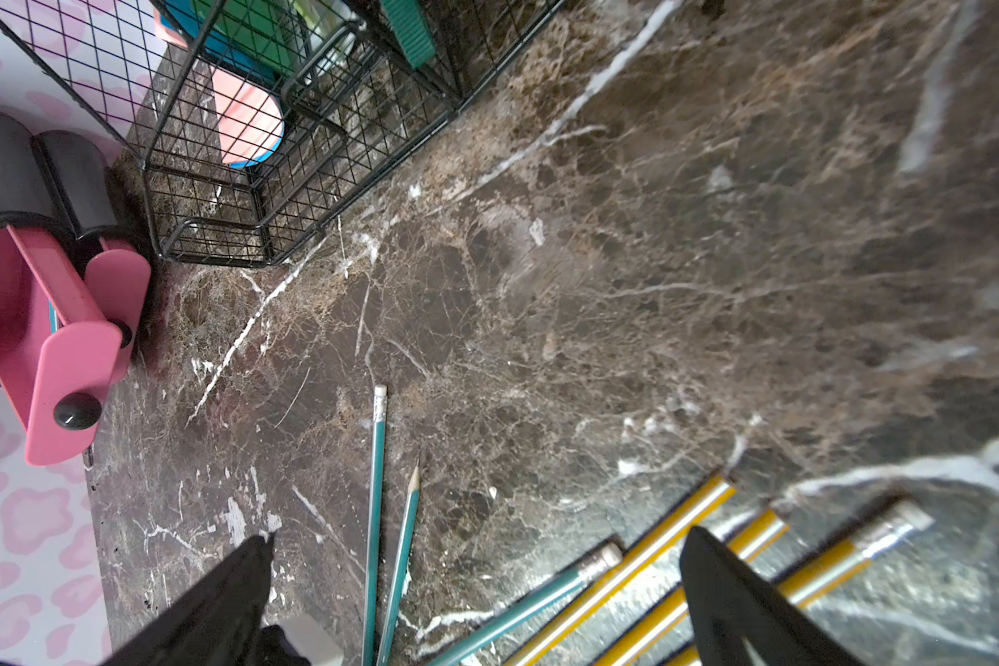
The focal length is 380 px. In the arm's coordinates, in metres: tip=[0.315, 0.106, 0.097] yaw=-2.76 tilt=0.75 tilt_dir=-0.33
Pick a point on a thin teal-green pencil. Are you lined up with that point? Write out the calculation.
Thin teal-green pencil: at (378, 390)
Going straight down, the gripper lands at: (582, 466)
Error right in the image ≈ -0.118 m
Error up in the image ≈ 0.023 m
Image right, in the arm's axes = (cos(yaw), sin(yaw)) = (cos(-2.76), sin(-2.76)) = (-0.928, -0.372)
Image up, in the arm's axes = (-sin(yaw), cos(yaw)) = (0.372, -0.928)
Move = error right × image right + error up × image up = -0.118 × (-0.928, -0.372) + 0.023 × (0.372, -0.928) = (0.118, 0.023) m
Goal = tip + move = (0.315, 0.106) + (0.118, 0.023) = (0.433, 0.129) m
Length of the move = √(0.118² + 0.023²) = 0.120 m
Lined up (within 0.02 m)? 0.120 ≥ 0.02, so no
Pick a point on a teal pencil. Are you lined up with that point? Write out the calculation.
Teal pencil: at (416, 482)
Going straight down, the gripper lands at: (582, 466)
Error right in the image ≈ -0.094 m
Error up in the image ≈ -0.026 m
Image right, in the arm's axes = (cos(yaw), sin(yaw)) = (cos(-2.76), sin(-2.76)) = (-0.928, -0.372)
Image up, in the arm's axes = (-sin(yaw), cos(yaw)) = (0.372, -0.928)
Move = error right × image right + error up × image up = -0.094 × (-0.928, -0.372) + (-0.026) × (0.372, -0.928) = (0.078, 0.059) m
Goal = tip + move = (0.315, 0.106) + (0.078, 0.059) = (0.393, 0.165) m
Length of the move = √(0.078² + 0.059²) = 0.098 m
Lined up (within 0.02 m)? 0.098 ≥ 0.02, so no
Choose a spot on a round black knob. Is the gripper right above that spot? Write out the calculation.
Round black knob: at (76, 414)
Going straight down, the gripper lands at: (582, 466)
Error right in the image ≈ -0.405 m
Error up in the image ≈ -0.011 m (as if seen from straight overhead; perspective puts the point's pixel above the landing spot)
Image right, in the arm's axes = (cos(yaw), sin(yaw)) = (cos(-2.76), sin(-2.76)) = (-0.928, -0.372)
Image up, in the arm's axes = (-sin(yaw), cos(yaw)) = (0.372, -0.928)
Move = error right × image right + error up × image up = -0.405 × (-0.928, -0.372) + (-0.011) × (0.372, -0.928) = (0.372, 0.161) m
Goal = tip + move = (0.315, 0.106) + (0.372, 0.161) = (0.687, 0.267) m
Length of the move = √(0.372² + 0.161²) = 0.405 m
Lined up (within 0.02 m)? 0.405 ≥ 0.02, so no
